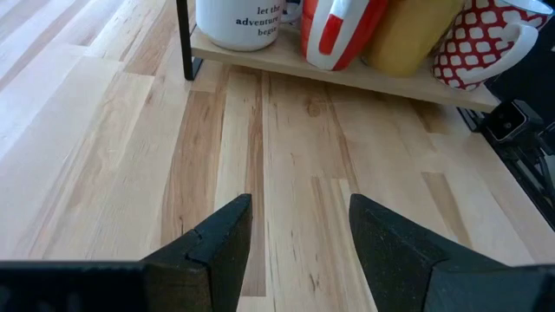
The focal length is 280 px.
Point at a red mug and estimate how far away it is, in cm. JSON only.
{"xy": [340, 21], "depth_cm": 27.5}
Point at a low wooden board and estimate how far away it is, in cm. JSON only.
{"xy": [278, 57], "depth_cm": 33.8}
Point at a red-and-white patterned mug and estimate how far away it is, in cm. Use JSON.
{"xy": [492, 35], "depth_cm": 30.8}
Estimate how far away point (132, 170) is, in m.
0.25
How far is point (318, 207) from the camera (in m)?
0.27
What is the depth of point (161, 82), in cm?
33.7
